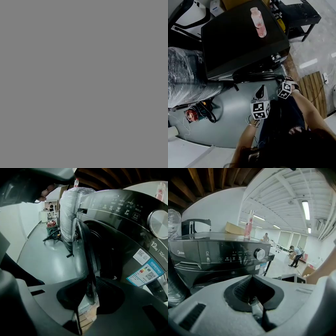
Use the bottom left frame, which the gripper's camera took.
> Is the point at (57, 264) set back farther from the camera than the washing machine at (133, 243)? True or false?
true
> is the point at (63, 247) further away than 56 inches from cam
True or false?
false
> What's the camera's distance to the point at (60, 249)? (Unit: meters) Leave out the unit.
1.064
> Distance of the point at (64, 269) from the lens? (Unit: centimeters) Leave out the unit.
79.6
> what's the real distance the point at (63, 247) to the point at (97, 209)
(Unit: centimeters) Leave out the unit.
108.7
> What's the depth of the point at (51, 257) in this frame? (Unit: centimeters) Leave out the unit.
92.3
